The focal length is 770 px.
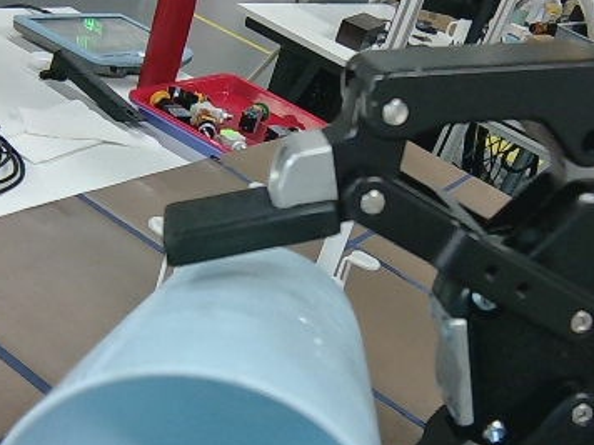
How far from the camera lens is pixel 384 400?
733 millimetres

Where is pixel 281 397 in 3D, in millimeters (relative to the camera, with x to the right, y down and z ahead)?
(-3, 31, 136)

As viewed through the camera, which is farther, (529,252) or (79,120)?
(79,120)

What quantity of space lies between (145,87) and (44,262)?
0.690 m

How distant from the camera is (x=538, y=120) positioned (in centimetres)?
16.1

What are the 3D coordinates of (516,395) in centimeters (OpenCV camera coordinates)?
(5.4, 4.2, 18.6)

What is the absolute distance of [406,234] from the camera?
6.45 inches

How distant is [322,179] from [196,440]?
79mm

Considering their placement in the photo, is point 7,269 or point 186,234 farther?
point 7,269

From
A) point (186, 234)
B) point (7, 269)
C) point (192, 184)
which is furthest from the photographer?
point (192, 184)

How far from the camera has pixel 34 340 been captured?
2.137 ft

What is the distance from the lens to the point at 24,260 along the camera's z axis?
739mm

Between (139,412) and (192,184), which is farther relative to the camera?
(192,184)

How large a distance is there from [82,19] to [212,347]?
1502 mm

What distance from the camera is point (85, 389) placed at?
0.459 feet

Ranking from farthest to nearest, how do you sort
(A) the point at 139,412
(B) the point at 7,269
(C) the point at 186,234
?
(B) the point at 7,269 → (A) the point at 139,412 → (C) the point at 186,234

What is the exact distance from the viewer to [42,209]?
82.5cm

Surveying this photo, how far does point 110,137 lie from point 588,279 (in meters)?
1.087

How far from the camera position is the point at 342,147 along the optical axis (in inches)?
6.31

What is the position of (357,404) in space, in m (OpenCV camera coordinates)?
(0.012, 0.036, 0.154)

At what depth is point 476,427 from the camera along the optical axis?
0.188 meters

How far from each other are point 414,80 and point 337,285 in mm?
76

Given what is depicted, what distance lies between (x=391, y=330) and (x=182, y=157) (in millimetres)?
518
